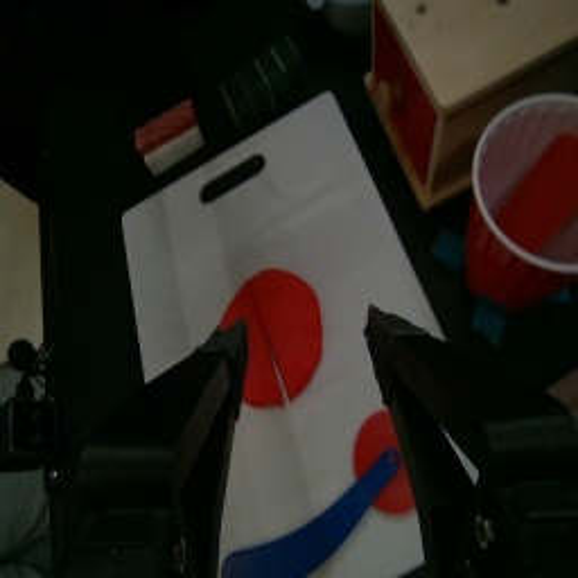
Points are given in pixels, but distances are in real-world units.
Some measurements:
The spot at (330,95) lies at a distance from the spot at (107,165) of about 33.5 cm.
The straight-line distance between the spot at (181,351) and the spot at (482,120) is 33.9 cm.
Seen from the camera, the spot at (482,120) lies at a depth of 30.1 cm.
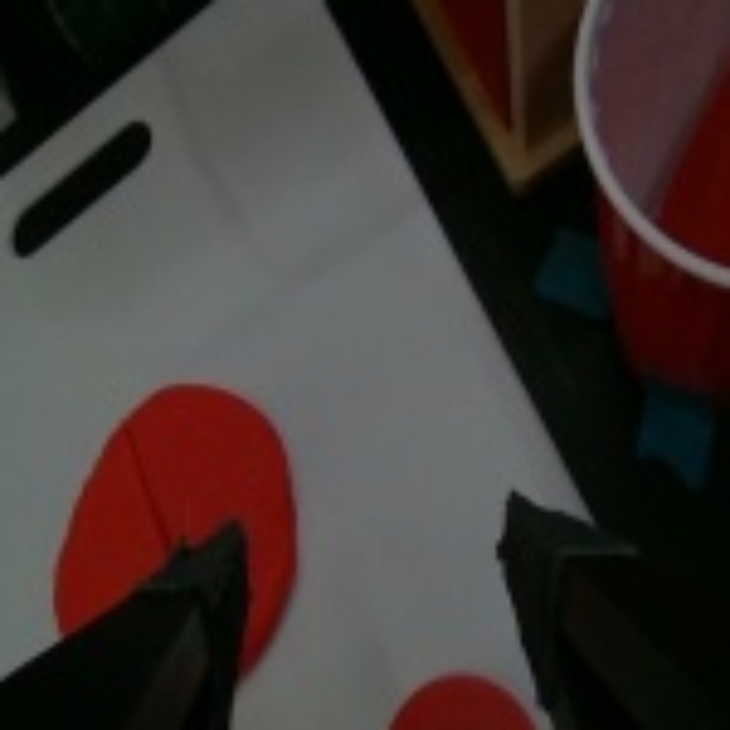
The spot at (674,469) lies at a distance from the spot at (119,99) of about 30.7 cm.
The straight-line distance between the spot at (430,192) and the spot at (299,678) is 17.0 cm.
Seen from the camera, the spot at (119,99) lies at a depth of 41.2 cm.
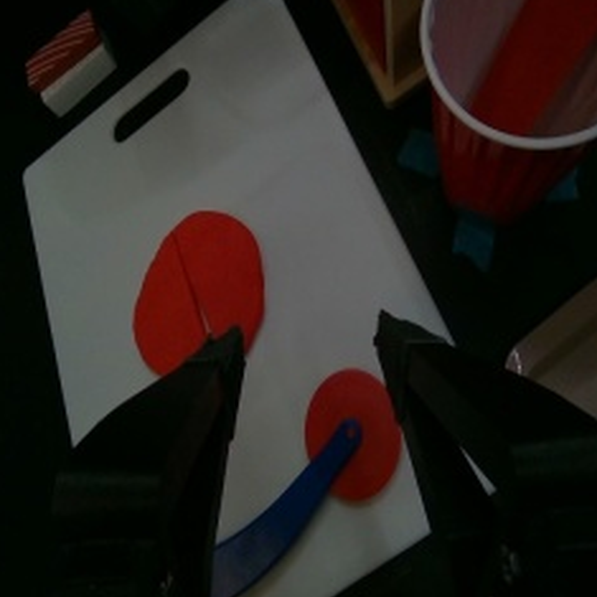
The spot at (133,247) lies at a distance from the spot at (146,222) of about 2.0 cm.
The straight-line distance between the spot at (163,201) and the spot at (392,219) is 20.0 cm.
Seen from the camera, the spot at (46,201) lies at a depth of 39.2 cm.
